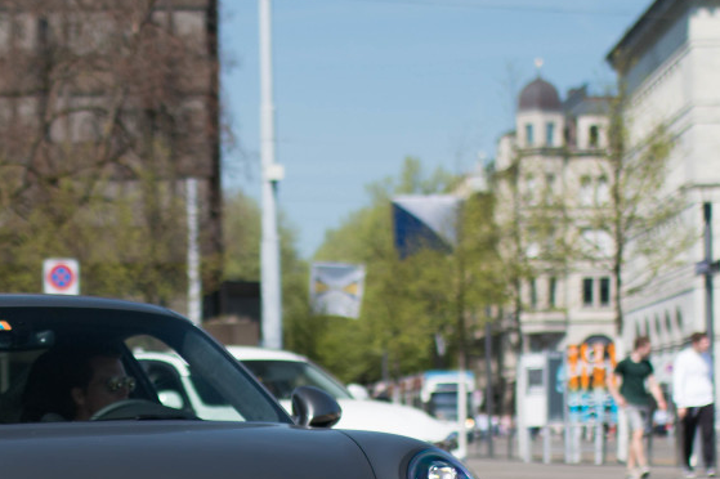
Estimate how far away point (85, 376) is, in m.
5.551
